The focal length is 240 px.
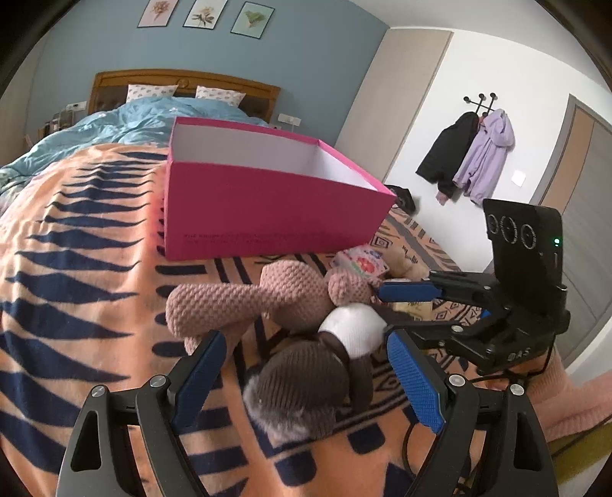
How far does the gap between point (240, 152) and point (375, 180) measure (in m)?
0.245

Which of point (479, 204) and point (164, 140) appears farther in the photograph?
point (479, 204)

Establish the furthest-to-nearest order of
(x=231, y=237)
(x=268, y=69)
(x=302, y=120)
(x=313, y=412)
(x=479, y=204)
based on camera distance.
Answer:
(x=302, y=120)
(x=268, y=69)
(x=479, y=204)
(x=231, y=237)
(x=313, y=412)

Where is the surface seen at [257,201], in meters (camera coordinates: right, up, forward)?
(-0.048, 0.065, 0.214)

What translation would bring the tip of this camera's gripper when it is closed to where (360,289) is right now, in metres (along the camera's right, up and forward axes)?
(0.039, 0.020, 0.043)

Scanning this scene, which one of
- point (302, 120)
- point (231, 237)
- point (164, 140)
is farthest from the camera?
point (302, 120)

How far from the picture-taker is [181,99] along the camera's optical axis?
1.189 meters

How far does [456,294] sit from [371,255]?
0.146 meters

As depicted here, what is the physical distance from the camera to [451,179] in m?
1.261

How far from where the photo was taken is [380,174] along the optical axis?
192.0cm

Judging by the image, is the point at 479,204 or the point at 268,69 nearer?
the point at 479,204

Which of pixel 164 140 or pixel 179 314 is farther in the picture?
pixel 164 140

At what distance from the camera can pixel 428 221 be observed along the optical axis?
5.167 feet

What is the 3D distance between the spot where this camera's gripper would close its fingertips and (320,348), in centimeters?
2.0

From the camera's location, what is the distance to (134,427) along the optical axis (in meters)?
0.092

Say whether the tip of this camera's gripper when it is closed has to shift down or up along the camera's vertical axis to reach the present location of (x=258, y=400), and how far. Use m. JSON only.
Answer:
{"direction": "down", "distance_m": 0.040}

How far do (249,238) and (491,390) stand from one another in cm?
23.9

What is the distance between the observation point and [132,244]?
0.657 feet

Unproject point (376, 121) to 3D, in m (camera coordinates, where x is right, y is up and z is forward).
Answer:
(0.650, 1.414, 1.851)

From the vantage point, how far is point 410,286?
7.56 inches

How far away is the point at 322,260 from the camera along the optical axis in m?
0.308

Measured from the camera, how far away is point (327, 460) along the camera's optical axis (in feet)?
0.412

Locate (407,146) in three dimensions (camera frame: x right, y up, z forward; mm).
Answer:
(826, 1027, 1641)

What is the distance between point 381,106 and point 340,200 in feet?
7.199

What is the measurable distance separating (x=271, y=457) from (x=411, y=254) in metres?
0.425

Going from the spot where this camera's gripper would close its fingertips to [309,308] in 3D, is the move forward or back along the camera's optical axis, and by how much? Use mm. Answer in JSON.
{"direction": "forward", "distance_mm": 37}

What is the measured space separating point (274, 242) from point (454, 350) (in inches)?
8.29
